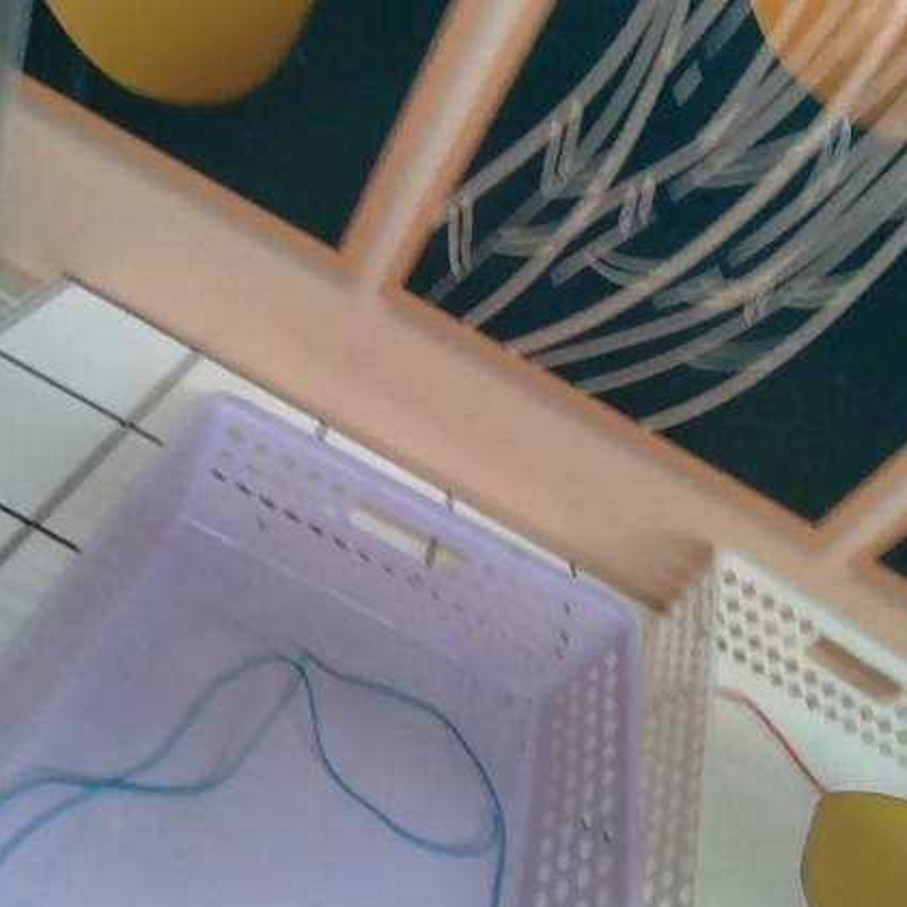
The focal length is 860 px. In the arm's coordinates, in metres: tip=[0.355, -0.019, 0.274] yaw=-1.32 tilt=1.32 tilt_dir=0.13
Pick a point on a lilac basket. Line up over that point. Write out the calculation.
Lilac basket: at (259, 905)
Going straight down, the gripper lands: below the image
Gap right in the image ≈ 0.069 m
Gap up in the image ≈ 0.103 m
Image right, in the arm's axes = (cos(yaw), sin(yaw)) = (cos(-1.32), sin(-1.32)) = (0.248, -0.969)
Image up, in the arm's axes = (-sin(yaw), cos(yaw)) = (0.969, 0.248)
Move = gap right * image right + gap up * image up = 0.069 * (0.248, -0.969) + 0.103 * (0.969, 0.248) = (0.117, -0.041) m
Target = tip + move = (0.355, -0.019) + (0.117, -0.041) = (0.472, -0.060) m
Distance to move = sqrt(0.117^2 + (-0.041)^2) = 0.124 m
Lined up before moving (within 0.02 m)? 0.124 >= 0.02, so no
